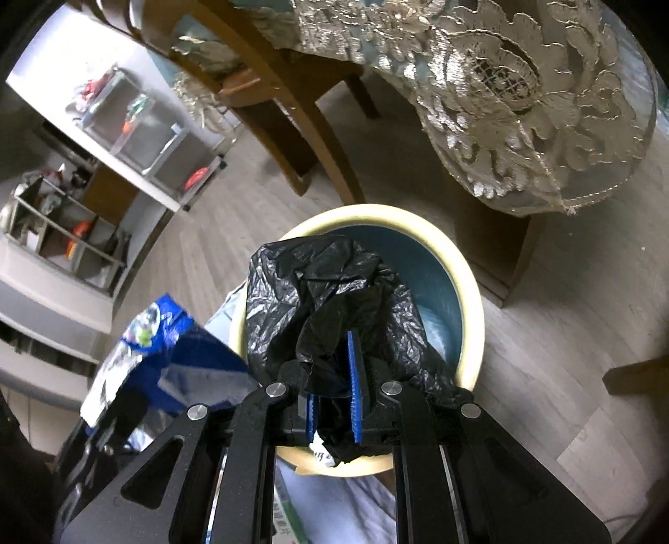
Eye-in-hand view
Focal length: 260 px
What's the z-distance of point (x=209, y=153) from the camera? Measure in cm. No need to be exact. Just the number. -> 119
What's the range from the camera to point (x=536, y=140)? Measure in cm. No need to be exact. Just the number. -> 9
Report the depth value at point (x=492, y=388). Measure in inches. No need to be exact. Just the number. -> 13
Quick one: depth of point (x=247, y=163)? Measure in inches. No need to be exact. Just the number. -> 41
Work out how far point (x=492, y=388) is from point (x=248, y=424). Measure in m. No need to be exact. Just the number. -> 0.42
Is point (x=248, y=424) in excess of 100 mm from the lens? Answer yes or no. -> No.
